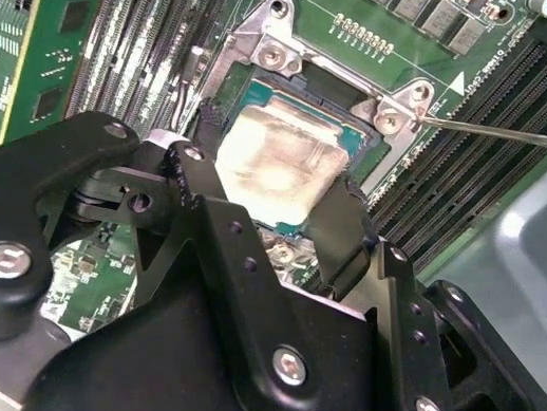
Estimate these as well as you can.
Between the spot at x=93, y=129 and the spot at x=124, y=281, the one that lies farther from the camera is the spot at x=124, y=281.
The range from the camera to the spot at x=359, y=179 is 164 millimeters.
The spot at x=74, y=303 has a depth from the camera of 207 millimeters.
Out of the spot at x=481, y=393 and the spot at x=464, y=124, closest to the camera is the spot at x=481, y=393.
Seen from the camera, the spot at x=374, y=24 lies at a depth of 131 millimeters.
